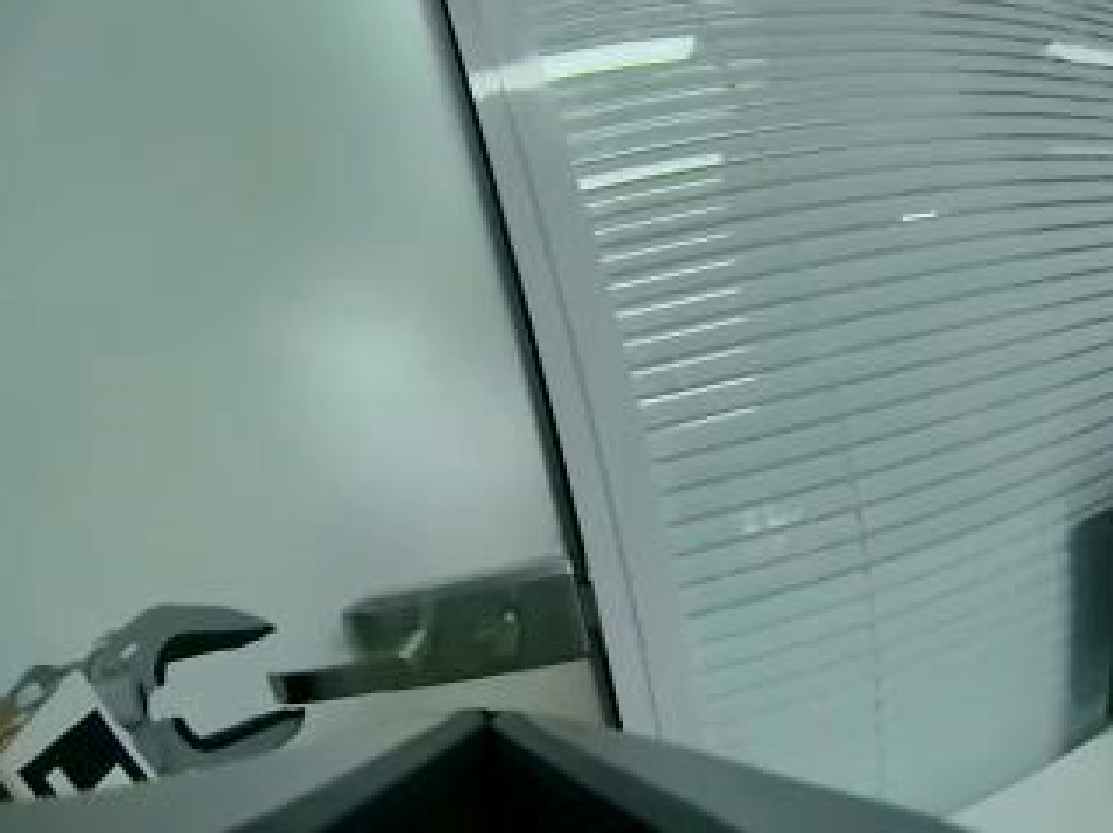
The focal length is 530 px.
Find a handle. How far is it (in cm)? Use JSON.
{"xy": [502, 621], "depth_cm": 34.6}
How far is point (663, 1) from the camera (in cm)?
33.0
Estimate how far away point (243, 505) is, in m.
0.384
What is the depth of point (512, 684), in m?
0.371
